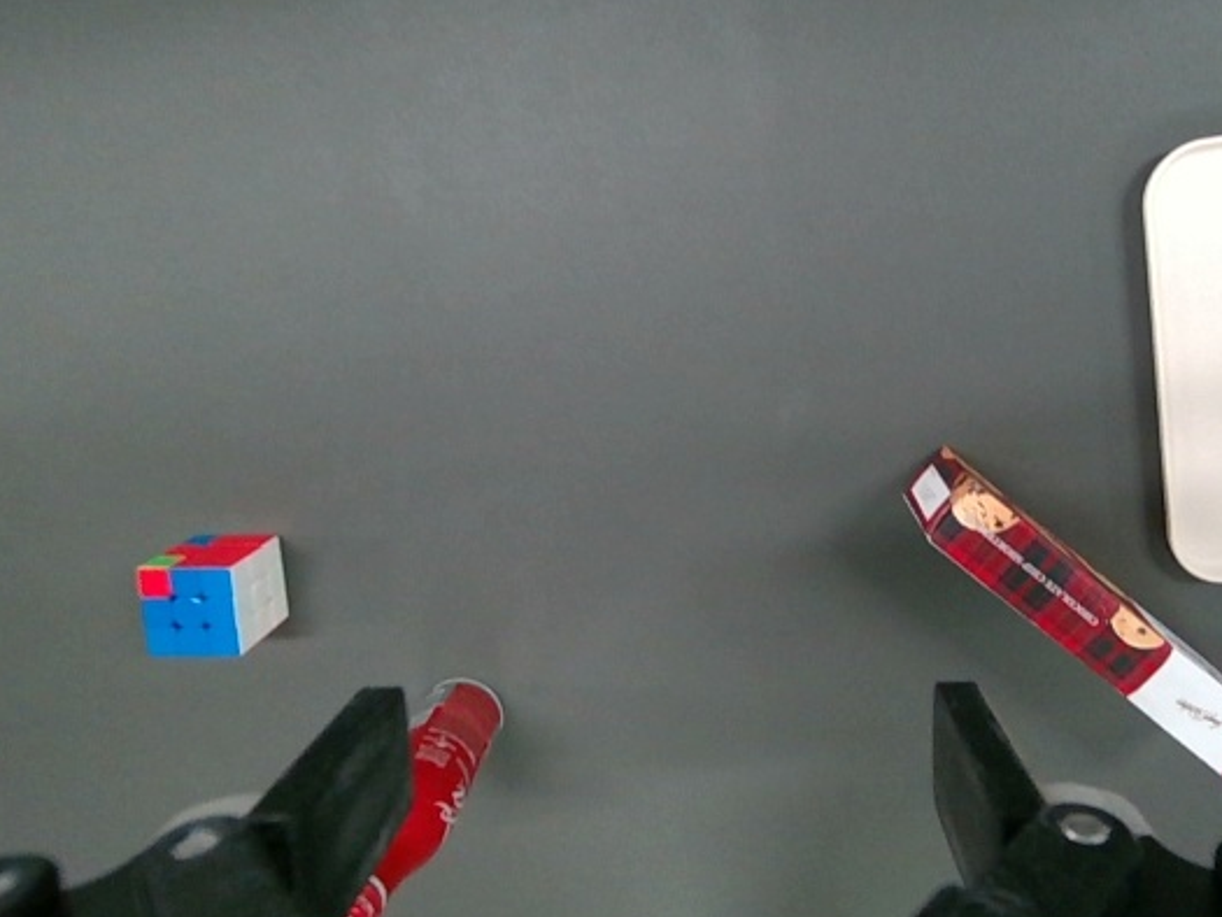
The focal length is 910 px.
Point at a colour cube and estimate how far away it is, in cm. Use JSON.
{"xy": [215, 596], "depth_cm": 52.1}
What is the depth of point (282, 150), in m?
0.53
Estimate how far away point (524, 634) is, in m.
0.58
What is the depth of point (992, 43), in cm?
50.8
